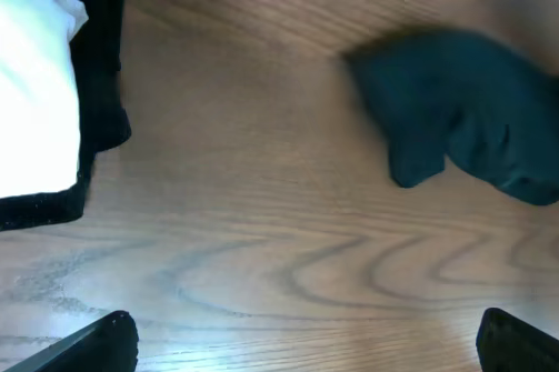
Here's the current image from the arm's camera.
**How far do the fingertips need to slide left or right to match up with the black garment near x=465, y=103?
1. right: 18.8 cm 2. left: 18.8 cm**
1.

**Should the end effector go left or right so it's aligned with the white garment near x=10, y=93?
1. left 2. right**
1.

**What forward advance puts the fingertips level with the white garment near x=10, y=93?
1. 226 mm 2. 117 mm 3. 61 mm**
2.

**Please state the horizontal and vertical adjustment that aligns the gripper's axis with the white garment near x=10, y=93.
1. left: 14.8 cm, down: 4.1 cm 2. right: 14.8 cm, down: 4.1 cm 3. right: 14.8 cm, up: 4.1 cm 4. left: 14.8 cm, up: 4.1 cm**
4.

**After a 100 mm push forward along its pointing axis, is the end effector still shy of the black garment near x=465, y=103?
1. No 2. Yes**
2.

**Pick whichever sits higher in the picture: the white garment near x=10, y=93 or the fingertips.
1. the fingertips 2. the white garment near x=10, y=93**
2.

